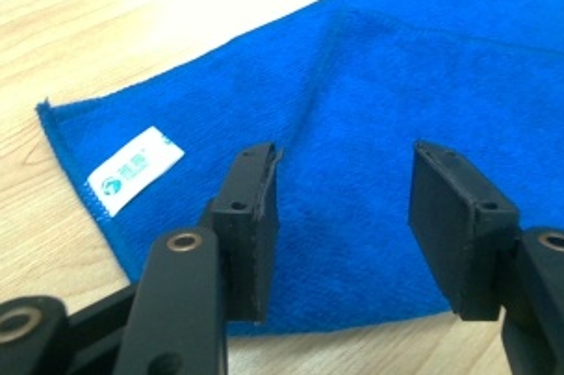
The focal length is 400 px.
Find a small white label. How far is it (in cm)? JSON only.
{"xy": [151, 155], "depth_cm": 16.5}
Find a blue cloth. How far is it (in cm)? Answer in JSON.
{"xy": [474, 54], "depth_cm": 20.6}
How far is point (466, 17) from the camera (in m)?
0.22
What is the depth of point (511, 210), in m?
0.07
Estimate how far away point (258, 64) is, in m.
0.20
